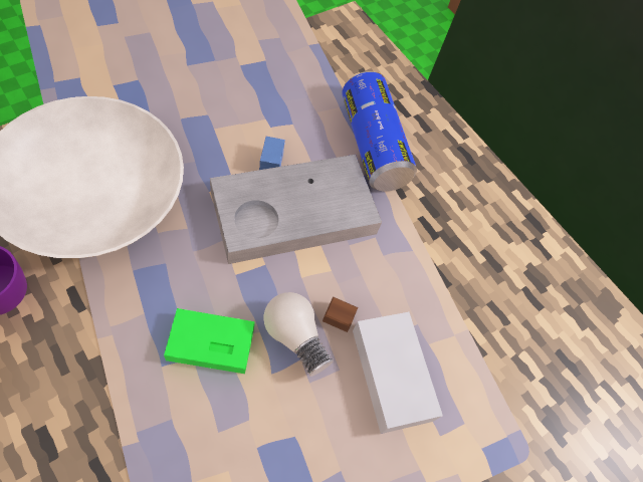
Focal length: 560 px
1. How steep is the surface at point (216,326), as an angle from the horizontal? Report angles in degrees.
0°
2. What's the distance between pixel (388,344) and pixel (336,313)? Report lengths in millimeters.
56 mm
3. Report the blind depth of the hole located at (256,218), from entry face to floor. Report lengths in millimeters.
9 mm
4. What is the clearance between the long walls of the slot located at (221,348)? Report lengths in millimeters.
8 mm
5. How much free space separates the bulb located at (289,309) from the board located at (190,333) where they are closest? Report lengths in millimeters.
9 mm
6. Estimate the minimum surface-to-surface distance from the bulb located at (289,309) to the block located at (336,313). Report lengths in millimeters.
11 mm
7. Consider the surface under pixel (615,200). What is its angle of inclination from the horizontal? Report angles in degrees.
90°
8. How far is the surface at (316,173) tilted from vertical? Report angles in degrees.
90°
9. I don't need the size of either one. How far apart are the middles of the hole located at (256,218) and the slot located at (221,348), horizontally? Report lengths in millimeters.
132 mm
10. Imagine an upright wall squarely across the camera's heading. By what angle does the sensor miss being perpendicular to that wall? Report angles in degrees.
29°
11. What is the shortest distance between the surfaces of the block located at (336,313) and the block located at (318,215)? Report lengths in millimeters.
63 mm
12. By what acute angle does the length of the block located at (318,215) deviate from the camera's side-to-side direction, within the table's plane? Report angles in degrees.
17°
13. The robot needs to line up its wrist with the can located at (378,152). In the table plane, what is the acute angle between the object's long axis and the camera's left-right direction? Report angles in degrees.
77°
